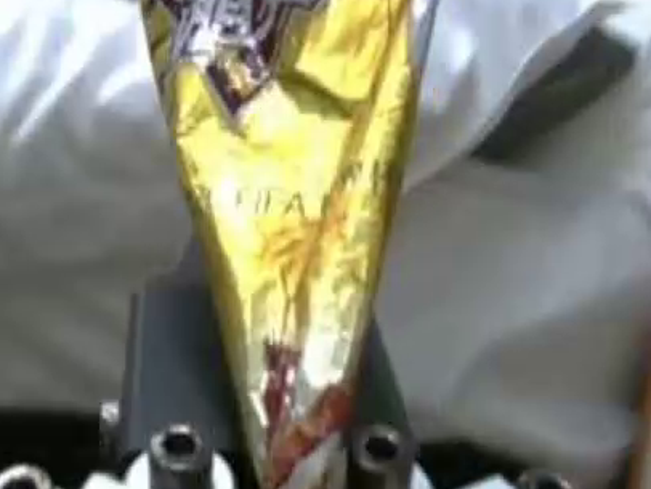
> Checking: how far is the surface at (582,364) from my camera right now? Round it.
82 centimeters
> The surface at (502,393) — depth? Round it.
76 centimeters
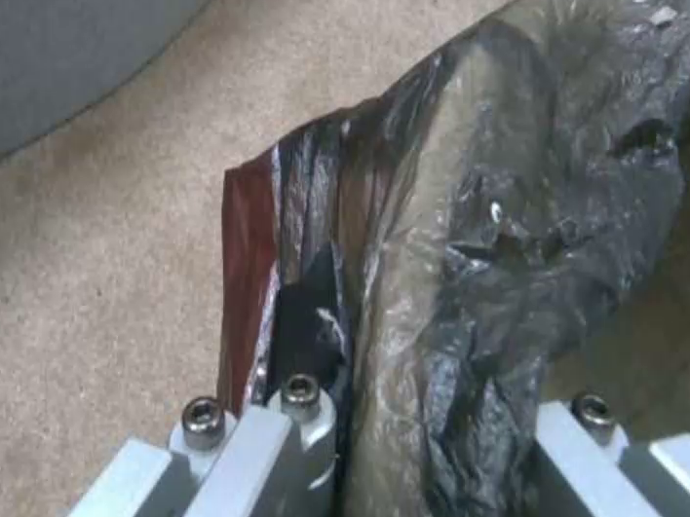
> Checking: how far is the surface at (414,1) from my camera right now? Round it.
69 centimeters
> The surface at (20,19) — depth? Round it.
36 centimeters
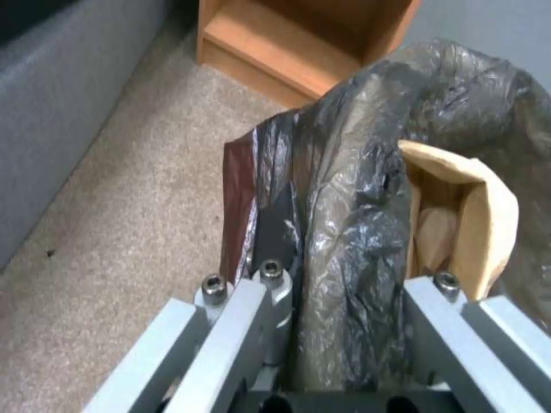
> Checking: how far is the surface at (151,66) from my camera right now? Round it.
59 centimeters
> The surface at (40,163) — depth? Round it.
35 centimeters
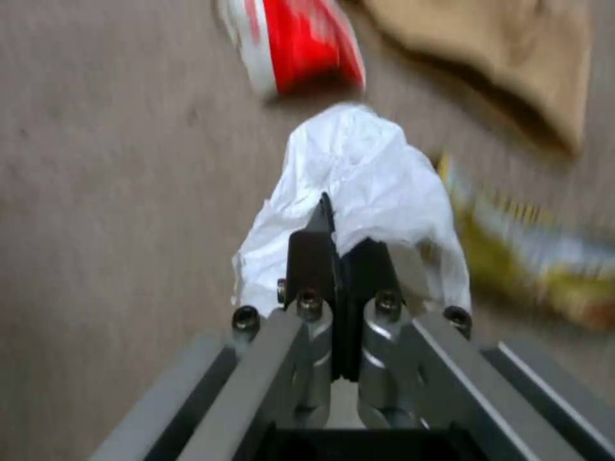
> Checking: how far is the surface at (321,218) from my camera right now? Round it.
13 centimeters
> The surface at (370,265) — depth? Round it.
11 centimeters
